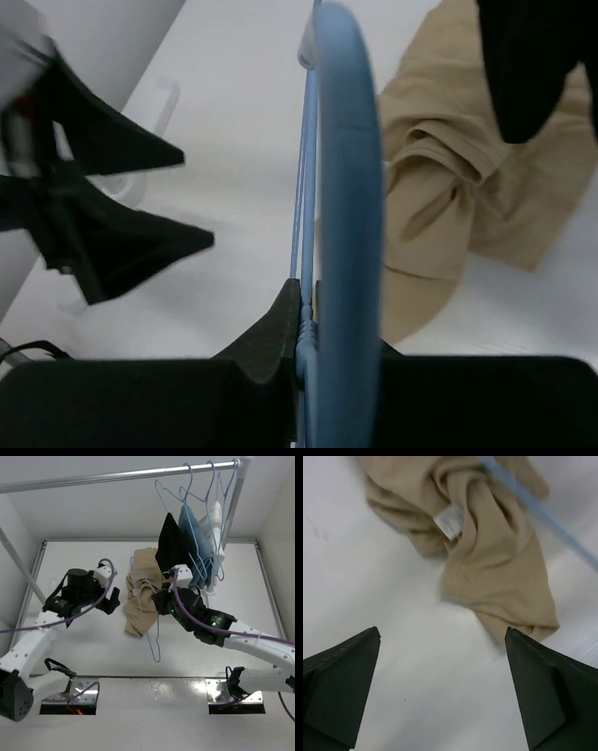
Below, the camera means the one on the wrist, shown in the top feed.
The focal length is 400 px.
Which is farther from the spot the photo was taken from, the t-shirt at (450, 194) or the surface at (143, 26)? I think the surface at (143, 26).
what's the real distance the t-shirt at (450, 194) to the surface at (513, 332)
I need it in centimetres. Around 13.6 cm, point to point.
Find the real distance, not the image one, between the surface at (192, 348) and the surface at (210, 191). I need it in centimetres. My estimate is 20.4 cm.
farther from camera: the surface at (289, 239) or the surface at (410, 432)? The surface at (289, 239) is the farther one.
